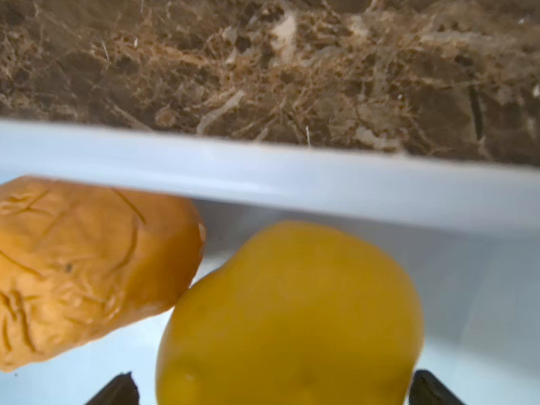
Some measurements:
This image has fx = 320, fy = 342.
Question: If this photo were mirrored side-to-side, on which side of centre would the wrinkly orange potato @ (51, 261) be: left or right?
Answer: right

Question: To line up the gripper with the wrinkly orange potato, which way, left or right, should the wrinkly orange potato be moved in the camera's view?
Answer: right

